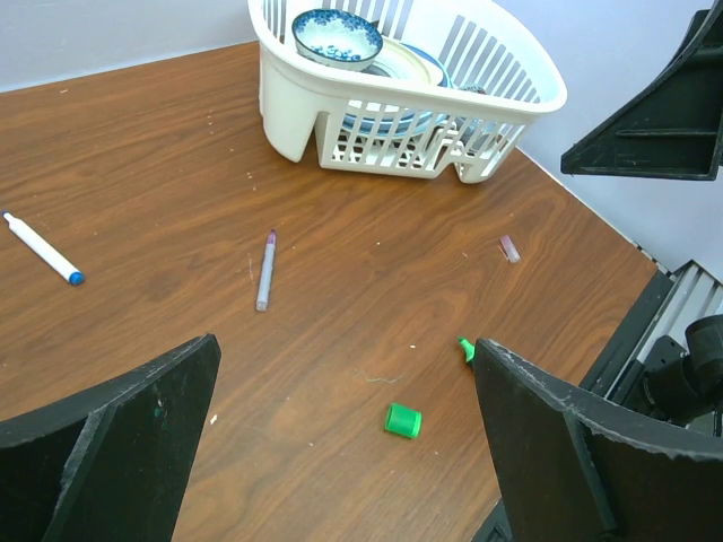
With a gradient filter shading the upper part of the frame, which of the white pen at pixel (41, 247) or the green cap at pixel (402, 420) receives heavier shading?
the white pen
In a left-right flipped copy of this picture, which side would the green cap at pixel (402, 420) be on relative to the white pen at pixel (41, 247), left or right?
left
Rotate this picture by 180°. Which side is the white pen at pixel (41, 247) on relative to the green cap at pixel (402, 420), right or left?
right
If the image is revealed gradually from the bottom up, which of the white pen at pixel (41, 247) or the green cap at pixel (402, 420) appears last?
the white pen
